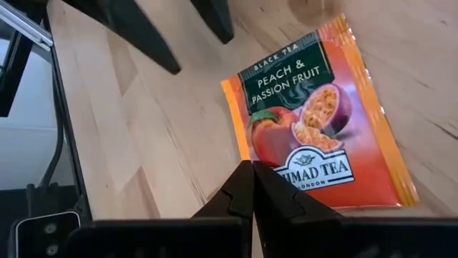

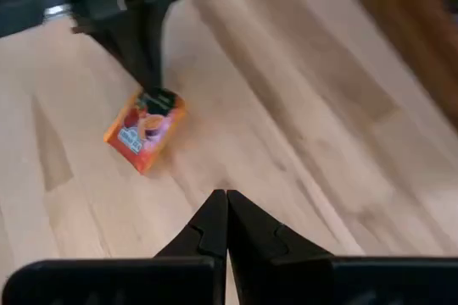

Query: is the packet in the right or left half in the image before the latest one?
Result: Right.
